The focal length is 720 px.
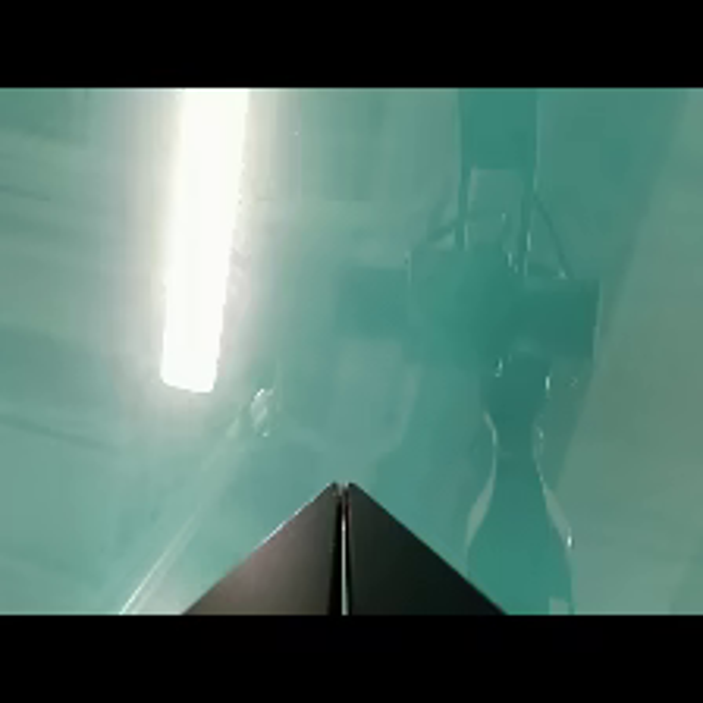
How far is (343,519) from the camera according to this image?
0.14 meters

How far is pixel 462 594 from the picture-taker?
4.33 inches

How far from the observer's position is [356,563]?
138mm

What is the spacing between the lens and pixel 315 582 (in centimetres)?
11.4

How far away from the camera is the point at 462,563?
263 mm

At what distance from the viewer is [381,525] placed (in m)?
0.14

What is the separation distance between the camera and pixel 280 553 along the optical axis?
124mm

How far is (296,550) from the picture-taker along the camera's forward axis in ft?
0.41
